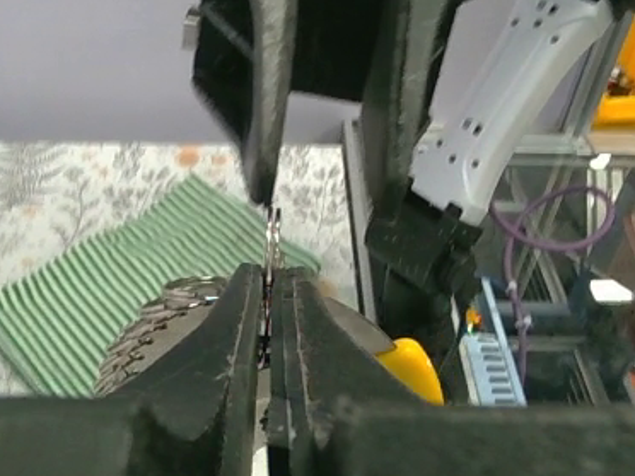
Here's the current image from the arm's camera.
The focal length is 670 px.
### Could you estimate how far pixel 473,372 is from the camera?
607 millimeters

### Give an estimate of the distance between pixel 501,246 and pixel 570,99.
254 millimeters

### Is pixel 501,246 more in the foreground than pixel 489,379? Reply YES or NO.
NO

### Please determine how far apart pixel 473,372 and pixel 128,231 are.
369 millimeters

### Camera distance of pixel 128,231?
690 millimeters

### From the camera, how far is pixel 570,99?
846 millimeters

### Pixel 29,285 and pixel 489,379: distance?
430 millimeters

